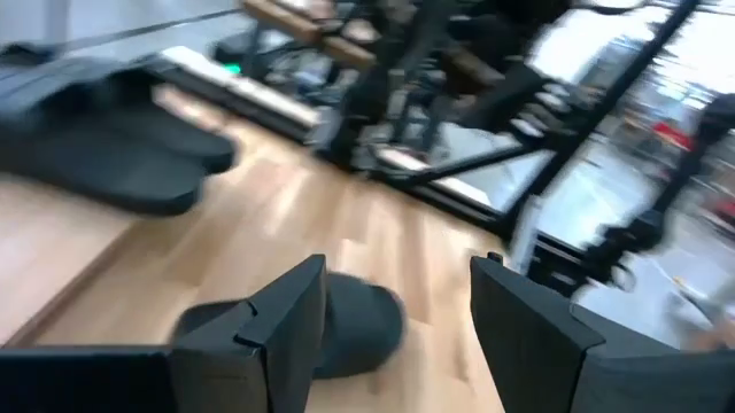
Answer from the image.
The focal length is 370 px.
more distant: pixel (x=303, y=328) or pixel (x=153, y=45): pixel (x=153, y=45)
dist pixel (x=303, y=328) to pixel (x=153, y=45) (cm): 347.9
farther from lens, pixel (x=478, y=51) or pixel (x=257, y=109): pixel (x=257, y=109)
